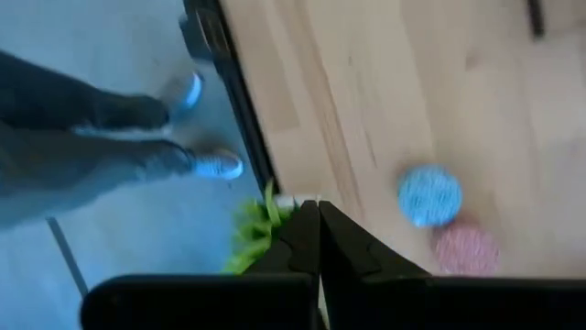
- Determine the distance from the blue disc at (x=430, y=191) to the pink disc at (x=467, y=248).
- roughly 7.2 centimeters
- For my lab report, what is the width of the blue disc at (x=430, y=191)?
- 6.1 centimeters or so.
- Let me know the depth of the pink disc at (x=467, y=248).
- 30.4 centimeters from the camera.
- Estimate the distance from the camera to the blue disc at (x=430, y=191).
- Maybe 30.1 centimeters.
